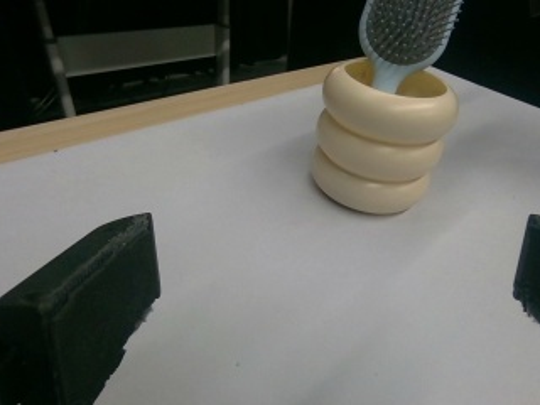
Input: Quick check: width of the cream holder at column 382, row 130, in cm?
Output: Roughly 9.7 cm.
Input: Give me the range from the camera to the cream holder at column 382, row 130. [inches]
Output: Roughly 9.8 in.
